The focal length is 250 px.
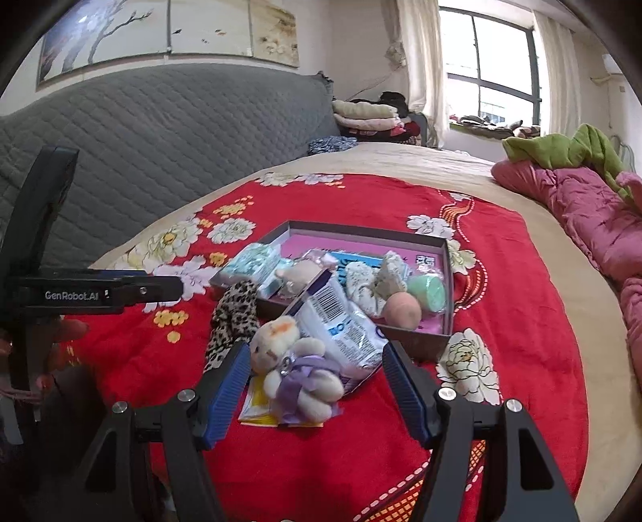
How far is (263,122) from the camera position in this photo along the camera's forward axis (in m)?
0.979

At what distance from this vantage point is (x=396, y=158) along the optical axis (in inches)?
42.94

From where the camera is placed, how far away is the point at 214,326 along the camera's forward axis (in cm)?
26.0

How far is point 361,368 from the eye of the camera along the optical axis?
0.192 meters

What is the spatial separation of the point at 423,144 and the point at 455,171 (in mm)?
1519

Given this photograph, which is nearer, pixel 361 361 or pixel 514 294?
pixel 361 361

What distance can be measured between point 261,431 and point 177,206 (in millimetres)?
755

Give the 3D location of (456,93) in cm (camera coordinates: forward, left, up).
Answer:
(217.2, -184.2, 250.3)

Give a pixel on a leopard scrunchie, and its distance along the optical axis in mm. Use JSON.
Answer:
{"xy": [234, 317], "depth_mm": 255}

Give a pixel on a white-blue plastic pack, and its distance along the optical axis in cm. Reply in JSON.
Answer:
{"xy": [341, 325], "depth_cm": 22.2}

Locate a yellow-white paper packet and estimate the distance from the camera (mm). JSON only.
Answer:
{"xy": [257, 405], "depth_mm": 201}

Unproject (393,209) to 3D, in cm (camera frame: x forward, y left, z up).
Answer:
(53.6, -17.4, 16.5)

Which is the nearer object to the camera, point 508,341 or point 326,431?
point 326,431

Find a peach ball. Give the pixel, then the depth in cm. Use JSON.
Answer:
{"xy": [403, 310], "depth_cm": 23.2}

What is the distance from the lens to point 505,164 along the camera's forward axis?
74.0 cm

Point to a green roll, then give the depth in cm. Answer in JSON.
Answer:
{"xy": [427, 292], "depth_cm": 25.5}

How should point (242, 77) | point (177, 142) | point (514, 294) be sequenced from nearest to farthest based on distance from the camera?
point (514, 294), point (177, 142), point (242, 77)

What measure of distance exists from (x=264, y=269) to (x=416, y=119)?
101.90 inches

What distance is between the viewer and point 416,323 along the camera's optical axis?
0.748 feet

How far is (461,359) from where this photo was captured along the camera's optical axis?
20.6 centimetres

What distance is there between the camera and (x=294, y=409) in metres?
0.167

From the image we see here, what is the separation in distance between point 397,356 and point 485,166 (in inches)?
61.01

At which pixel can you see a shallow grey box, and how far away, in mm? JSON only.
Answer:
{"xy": [449, 281], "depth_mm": 292}
